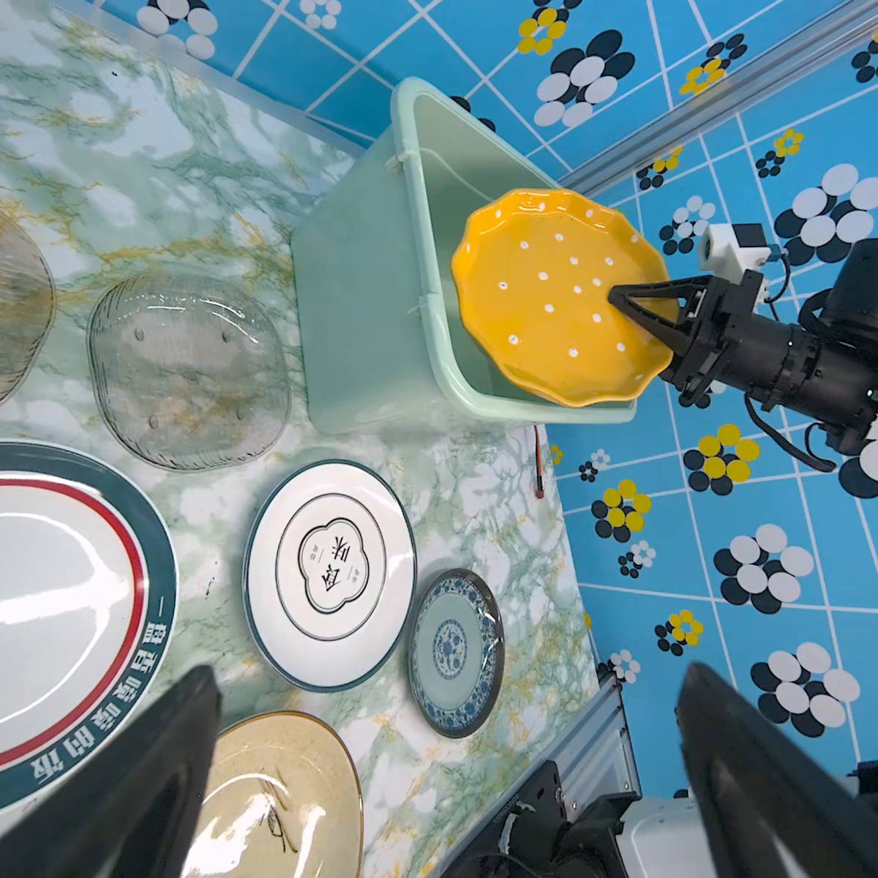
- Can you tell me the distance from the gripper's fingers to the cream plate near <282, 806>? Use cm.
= 37.0
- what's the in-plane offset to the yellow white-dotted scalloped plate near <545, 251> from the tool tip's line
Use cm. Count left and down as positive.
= -9.4, -1.1
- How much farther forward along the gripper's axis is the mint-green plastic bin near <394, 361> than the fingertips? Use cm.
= 27.9
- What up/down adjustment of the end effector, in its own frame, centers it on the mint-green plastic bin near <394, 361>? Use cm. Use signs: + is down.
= 4.4
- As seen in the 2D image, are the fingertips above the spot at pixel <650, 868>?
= yes
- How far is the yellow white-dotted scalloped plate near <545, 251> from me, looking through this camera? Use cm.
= 43.4
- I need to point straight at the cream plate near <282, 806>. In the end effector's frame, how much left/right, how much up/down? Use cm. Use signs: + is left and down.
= 11.7, 32.2
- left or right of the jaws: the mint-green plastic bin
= left
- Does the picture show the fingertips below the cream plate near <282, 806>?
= no
